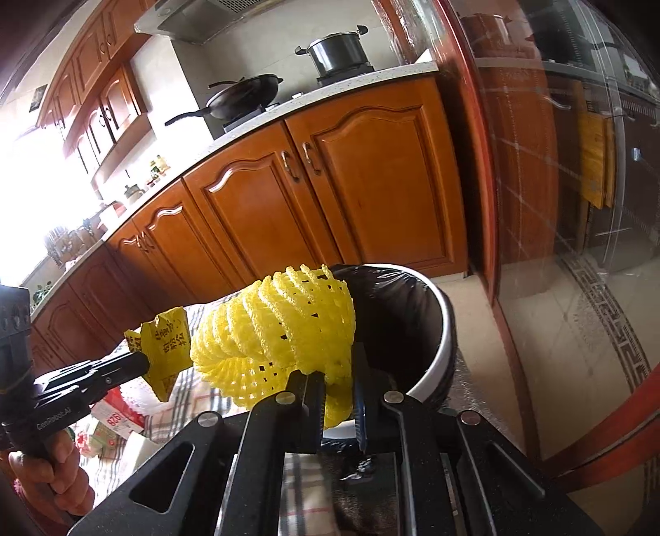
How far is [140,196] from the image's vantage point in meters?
1.23

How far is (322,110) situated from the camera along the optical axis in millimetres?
554

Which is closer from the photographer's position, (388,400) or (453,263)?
(388,400)

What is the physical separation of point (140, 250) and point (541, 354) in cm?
152.0

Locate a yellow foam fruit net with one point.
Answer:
[281, 330]

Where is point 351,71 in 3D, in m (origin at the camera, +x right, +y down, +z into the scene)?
(0.054, -0.679, 0.604)

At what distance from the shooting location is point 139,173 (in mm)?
1221

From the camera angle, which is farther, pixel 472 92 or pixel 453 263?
pixel 453 263

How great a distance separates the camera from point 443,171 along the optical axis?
0.61 metres

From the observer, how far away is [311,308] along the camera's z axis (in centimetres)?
11.2

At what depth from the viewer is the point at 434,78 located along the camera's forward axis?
0.48 meters

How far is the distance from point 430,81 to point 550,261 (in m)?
0.51

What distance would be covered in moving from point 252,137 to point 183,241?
0.54 m

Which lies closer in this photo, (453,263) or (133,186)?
(453,263)

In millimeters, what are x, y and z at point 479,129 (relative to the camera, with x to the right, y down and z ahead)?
(328, -347, 428)

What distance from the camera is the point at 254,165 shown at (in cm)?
67.6

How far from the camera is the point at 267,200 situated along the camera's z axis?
0.75m

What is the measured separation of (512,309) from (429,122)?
20.86 inches
